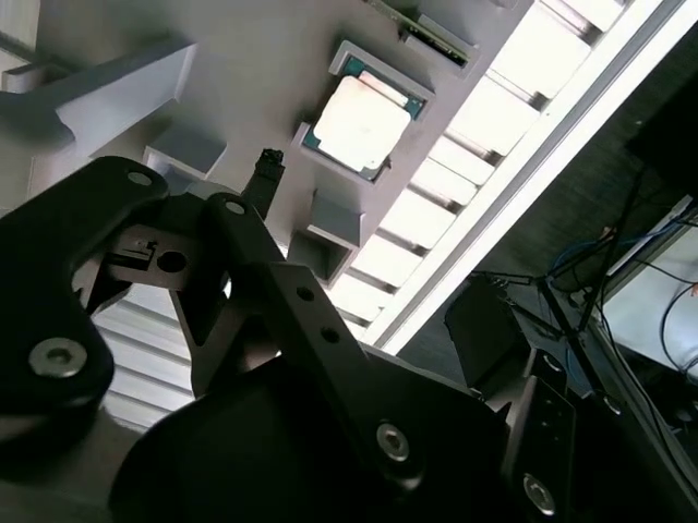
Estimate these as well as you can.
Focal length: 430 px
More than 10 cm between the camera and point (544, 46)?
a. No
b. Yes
b

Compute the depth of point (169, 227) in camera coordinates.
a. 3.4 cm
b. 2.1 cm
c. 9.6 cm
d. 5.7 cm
c

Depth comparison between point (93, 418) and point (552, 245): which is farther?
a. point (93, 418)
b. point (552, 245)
b

